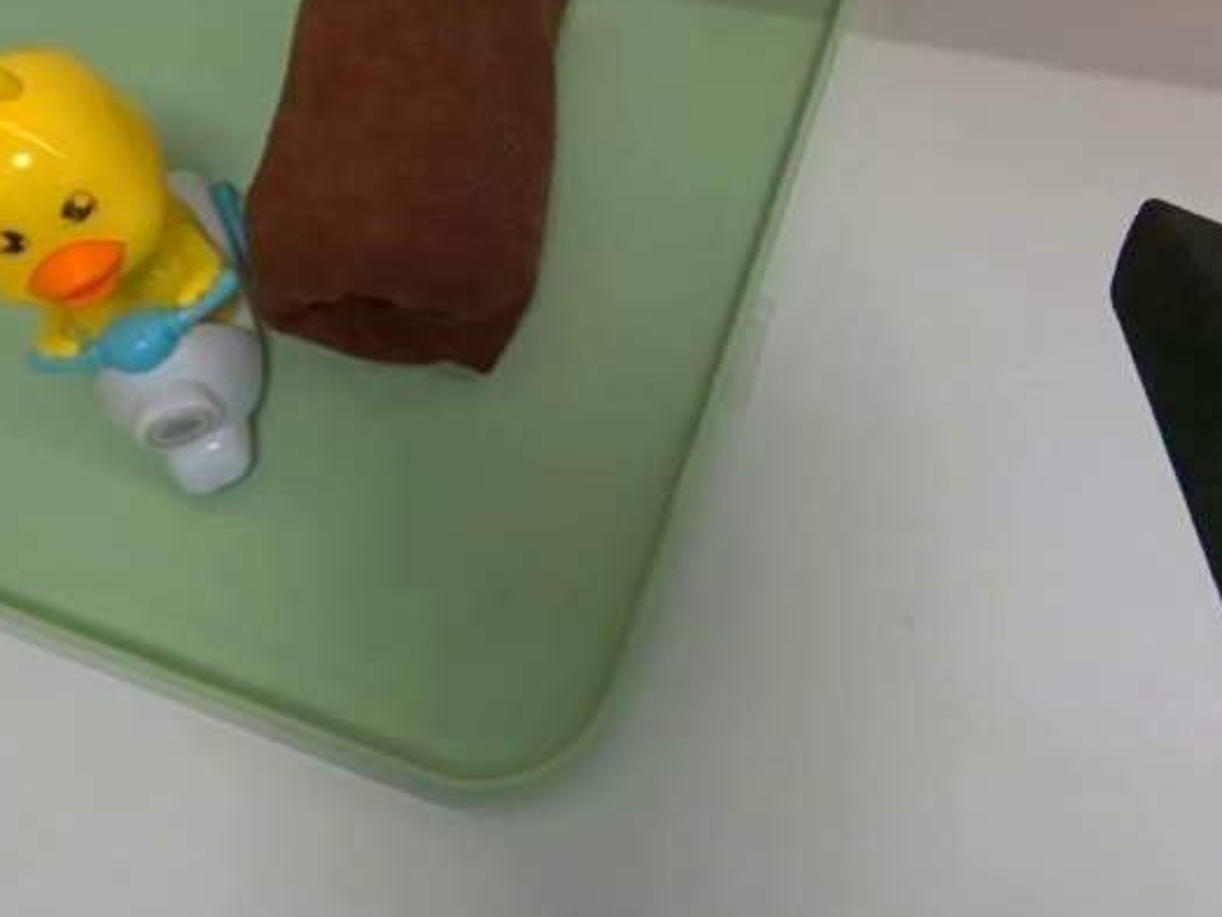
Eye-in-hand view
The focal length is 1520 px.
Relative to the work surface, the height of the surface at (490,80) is 5.6 centimeters.
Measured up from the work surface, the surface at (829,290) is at 0.0 centimeters.
